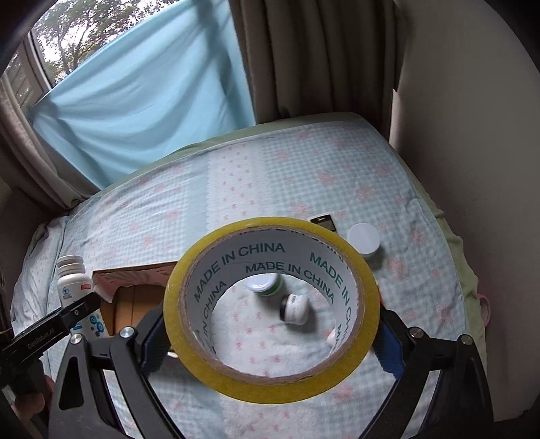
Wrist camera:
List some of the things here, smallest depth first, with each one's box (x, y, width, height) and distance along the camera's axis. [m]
1. small white bottle: [280, 294, 30, 31]; 0.328 m
2. white round lid: [243, 273, 36, 19]; 0.360 m
3. white round lid: [347, 223, 34, 35]; 0.370 m
4. brown cardboard box: [92, 261, 85, 42]; 0.430 m
5. small black device: [309, 213, 28, 20]; 0.431 m
6. brown cardboard box: [101, 285, 64, 50]; 0.436 m

